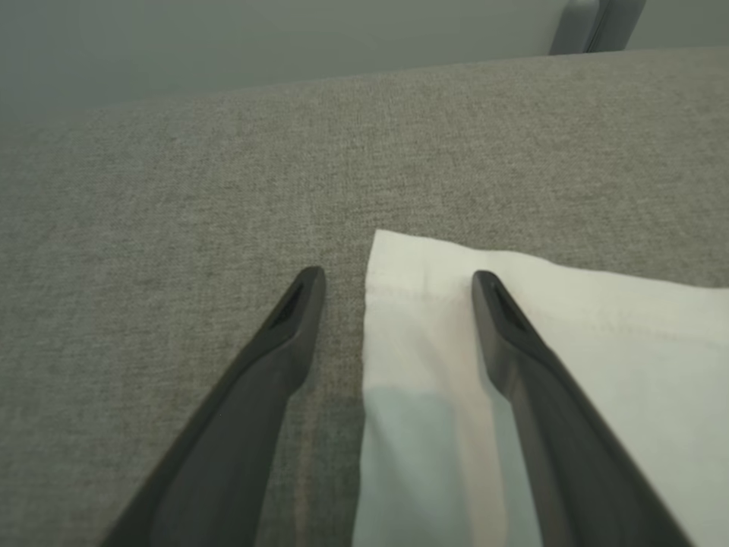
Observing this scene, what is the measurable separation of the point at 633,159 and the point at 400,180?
9.7 cm

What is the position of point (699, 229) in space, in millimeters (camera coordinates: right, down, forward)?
(125, -16, 129)

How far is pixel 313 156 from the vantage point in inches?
5.95

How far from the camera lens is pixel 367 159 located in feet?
0.489

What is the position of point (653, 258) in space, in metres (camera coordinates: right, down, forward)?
(0.102, -0.005, 0.124)

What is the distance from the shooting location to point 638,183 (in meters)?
0.138

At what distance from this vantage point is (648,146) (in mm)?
146

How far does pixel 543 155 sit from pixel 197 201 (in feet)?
0.442

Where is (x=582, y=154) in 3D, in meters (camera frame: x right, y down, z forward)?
(0.088, -0.048, 0.144)

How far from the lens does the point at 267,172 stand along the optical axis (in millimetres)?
148

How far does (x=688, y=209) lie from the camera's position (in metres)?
0.133

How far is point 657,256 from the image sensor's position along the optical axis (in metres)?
0.125

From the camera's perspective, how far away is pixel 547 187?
13.6cm

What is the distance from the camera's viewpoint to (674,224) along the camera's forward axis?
0.427 ft
